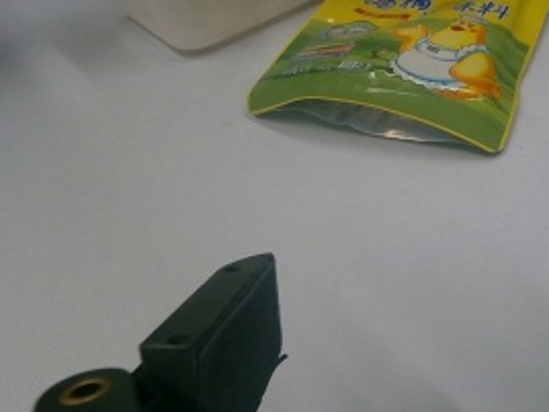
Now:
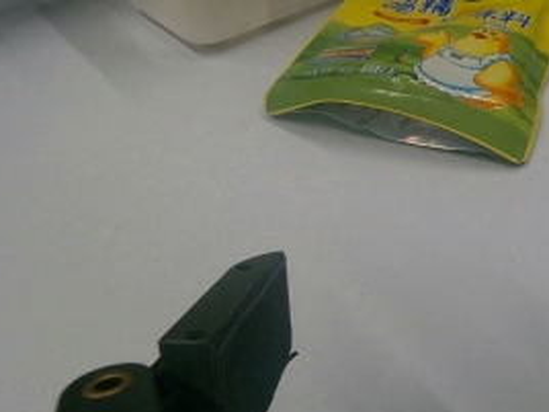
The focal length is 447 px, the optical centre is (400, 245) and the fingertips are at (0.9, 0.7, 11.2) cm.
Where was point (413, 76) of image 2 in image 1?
[389, 71]
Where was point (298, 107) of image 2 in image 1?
[279, 105]
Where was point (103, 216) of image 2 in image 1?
[91, 218]
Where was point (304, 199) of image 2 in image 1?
[285, 196]
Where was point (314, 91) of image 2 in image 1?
[294, 89]
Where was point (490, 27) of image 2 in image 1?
[468, 19]
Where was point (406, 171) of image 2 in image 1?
[385, 164]
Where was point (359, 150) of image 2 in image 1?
[339, 146]
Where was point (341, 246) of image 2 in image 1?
[322, 241]
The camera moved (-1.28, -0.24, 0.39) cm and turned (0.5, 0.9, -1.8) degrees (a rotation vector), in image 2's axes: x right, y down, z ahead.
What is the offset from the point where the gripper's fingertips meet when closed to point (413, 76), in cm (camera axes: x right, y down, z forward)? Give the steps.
In image 1: (389, 71)
Lens distortion: small
With the camera's turn undone = (389, 71) rotated by (-0.5, -0.9, 1.8) degrees = (387, 75)
Parallax in x = 387 − 413 = -26 px
Pixels from centre = 387 − 400 = -13 px
Depth = (focal length × move right − pixels from centre × move ahead) / parallax = (447 × (-1.28) − (-13) × 0.39) / (-26) = (-572.16 − (-5.07)) / (-26) = -567.09 / (-26) = 21.8 cm
Right of the camera = (x − centre x) × depth / focal length = (413 − 400) × 21.8 / 447 = 0.6 cm
Down from the camera = (y − centre y) × depth / focal length = (76 − 245) × 21.8 / 447 = -8.2 cm
Offset = (right, down, depth) − fingertips = (0.6, -8.2, 21.8) − (0.9, 0.7, 11.2) = (-0.3, -8.9, 10.6) cm
If I closed now, would that point be between the fingertips? no
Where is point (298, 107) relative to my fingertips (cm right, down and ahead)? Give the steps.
In image 1: (279, 105)
Lens distortion: small
With the camera's turn undone = (279, 105) rotated by (-0.5, -0.9, 1.8) degrees = (276, 105)
Parallax in x = 276 − 298 = -22 px
Pixels from centre = 276 − 400 = -124 px
Depth = (focal length × move right − pixels from centre × move ahead) / parallax = (447 × (-1.28) − (-124) × 0.39) / (-22) = (-572.16 − (-48.36)) / (-22) = -523.8 / (-22) = 23.8 cm
Right of the camera = (x − centre x) × depth / focal length = (298 − 400) × 23.8 / 447 = -5.4 cm
Down from the camera = (y − centre y) × depth / focal length = (107 − 245) × 23.8 / 447 = -7.3 cm
Offset = (right, down, depth) − fingertips = (-5.4, -7.3, 23.8) − (0.9, 0.7, 11.2) = (-6.3, -8.0, 12.6) cm
If I closed now, would that point be between the fingertips? no
